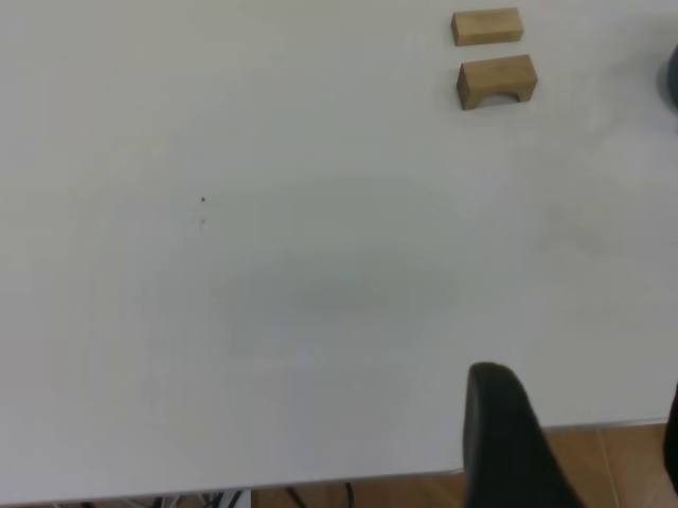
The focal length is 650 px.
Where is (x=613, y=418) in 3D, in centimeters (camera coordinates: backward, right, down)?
(-46.5, 19.0, 11.2)

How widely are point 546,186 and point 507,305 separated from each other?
0.379ft

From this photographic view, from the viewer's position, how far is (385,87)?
0.60 metres

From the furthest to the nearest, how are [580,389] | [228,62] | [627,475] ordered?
1. [627,475]
2. [228,62]
3. [580,389]

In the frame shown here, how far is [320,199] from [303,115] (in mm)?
90

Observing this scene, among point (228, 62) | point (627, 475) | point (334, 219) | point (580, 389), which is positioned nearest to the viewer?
point (580, 389)

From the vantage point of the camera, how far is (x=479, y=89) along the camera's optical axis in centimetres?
55.6

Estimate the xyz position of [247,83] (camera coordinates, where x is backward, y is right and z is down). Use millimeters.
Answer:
(-608, -92, -167)

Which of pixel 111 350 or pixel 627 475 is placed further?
pixel 627 475

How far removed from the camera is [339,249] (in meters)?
0.53

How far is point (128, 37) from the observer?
0.64 meters

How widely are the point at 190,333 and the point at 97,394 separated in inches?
3.08

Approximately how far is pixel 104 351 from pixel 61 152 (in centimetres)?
19.6

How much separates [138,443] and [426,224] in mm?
278

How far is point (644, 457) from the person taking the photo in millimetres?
1451

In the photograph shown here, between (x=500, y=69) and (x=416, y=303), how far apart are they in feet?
0.71

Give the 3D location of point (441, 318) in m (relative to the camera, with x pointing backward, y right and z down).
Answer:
(-0.502, 0.074, 0.044)

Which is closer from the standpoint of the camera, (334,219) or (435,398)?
(435,398)

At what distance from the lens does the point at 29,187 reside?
564 millimetres

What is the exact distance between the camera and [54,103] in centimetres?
60.2

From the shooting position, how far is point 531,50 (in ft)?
2.02

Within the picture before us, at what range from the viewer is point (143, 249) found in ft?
1.76

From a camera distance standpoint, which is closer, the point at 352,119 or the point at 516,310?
the point at 516,310
